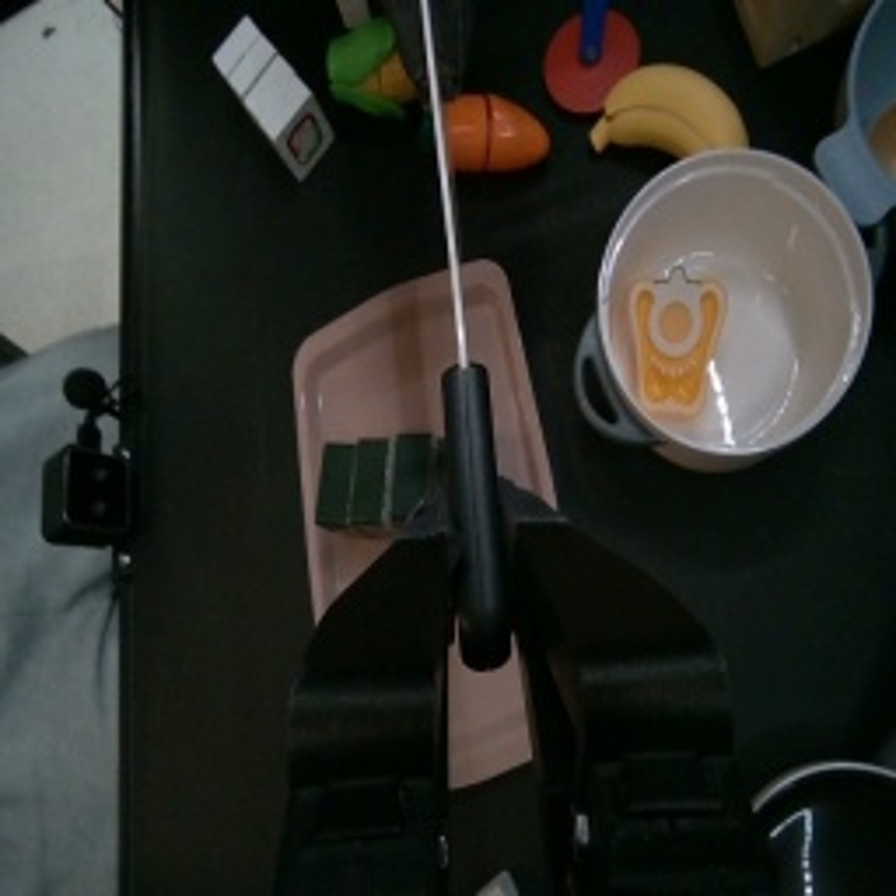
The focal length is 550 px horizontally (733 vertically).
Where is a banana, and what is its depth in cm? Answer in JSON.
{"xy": [677, 110], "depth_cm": 31.4}
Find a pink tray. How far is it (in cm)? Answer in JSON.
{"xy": [379, 369], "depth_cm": 37.8}
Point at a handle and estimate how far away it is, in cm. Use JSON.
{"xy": [621, 428], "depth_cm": 26.9}
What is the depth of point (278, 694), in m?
0.349
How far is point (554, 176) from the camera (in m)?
0.368
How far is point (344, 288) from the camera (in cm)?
40.4
